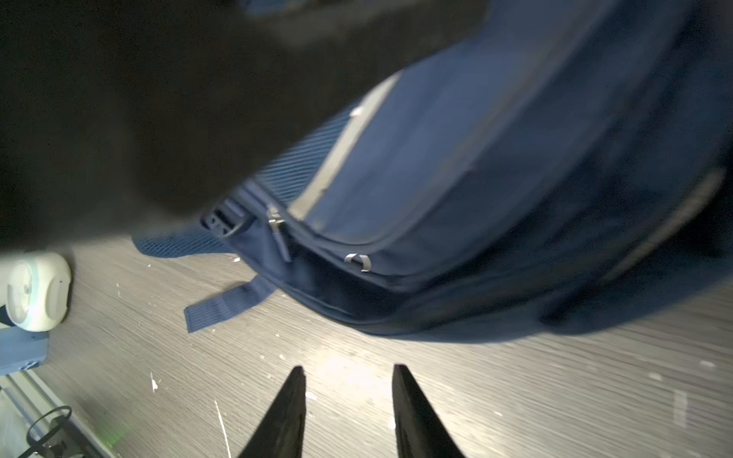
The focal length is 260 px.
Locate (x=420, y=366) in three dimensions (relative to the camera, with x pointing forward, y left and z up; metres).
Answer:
(0.182, -0.045, -0.090)

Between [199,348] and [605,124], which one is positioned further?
[199,348]

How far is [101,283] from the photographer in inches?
13.97

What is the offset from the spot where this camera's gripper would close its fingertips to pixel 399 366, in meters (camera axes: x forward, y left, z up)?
(-0.005, -0.014, 0.006)

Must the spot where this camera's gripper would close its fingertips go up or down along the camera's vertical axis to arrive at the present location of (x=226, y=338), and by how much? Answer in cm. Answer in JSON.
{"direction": "down", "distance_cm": 5.1}

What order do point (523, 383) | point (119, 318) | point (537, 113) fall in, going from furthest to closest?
1. point (119, 318)
2. point (523, 383)
3. point (537, 113)

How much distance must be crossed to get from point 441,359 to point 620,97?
159 millimetres

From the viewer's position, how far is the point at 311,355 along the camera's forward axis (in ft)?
0.713

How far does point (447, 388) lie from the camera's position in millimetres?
174

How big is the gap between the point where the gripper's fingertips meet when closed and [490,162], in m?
0.101

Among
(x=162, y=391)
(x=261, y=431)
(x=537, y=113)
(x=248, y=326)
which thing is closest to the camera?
(x=261, y=431)

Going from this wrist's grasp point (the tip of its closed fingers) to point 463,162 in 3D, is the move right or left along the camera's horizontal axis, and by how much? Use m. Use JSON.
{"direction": "right", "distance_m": 0.048}

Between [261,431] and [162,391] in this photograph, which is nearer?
[261,431]

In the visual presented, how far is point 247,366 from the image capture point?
24.4cm

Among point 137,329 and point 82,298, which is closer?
point 137,329

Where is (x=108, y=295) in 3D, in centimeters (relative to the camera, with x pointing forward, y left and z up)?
(34.6, 33.6, -8.3)

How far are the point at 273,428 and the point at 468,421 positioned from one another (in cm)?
15.5

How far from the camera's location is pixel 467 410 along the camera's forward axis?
16.8 cm

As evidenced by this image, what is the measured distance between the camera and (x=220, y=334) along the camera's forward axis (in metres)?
0.260

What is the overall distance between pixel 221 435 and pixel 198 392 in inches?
1.88

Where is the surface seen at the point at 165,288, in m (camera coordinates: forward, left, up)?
(0.300, 0.224, -0.064)

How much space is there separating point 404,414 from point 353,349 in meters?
0.128

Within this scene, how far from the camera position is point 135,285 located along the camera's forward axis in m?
0.324

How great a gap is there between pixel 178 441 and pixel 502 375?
0.329 metres

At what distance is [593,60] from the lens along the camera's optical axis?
99 millimetres

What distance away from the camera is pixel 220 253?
0.268 metres

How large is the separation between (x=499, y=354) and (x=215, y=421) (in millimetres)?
270
